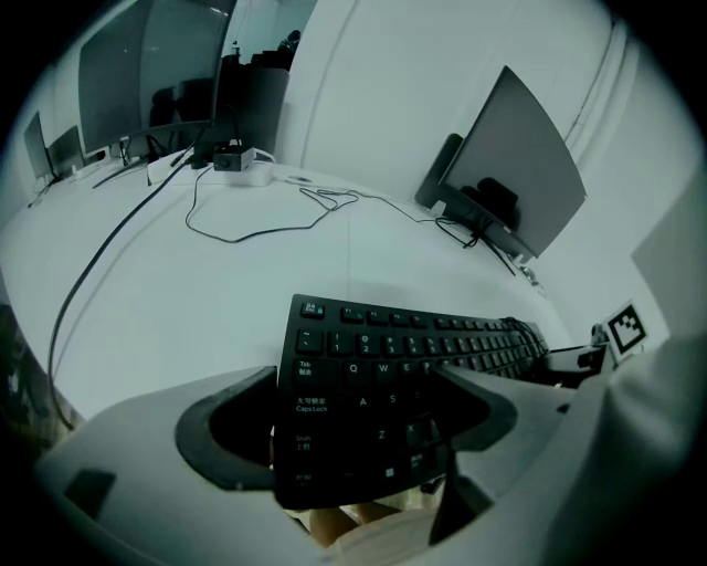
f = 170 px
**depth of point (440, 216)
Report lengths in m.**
Point (440, 216) sits about 0.508 metres away.

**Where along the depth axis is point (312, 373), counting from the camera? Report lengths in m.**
It's roughly 0.096 metres from the lens.

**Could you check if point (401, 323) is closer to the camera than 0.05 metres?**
nope

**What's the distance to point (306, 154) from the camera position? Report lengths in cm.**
It's 44.4 centimetres away.

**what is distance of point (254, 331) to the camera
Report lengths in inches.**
4.8 inches from the camera.

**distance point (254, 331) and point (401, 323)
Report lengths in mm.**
About 118 millimetres apart.

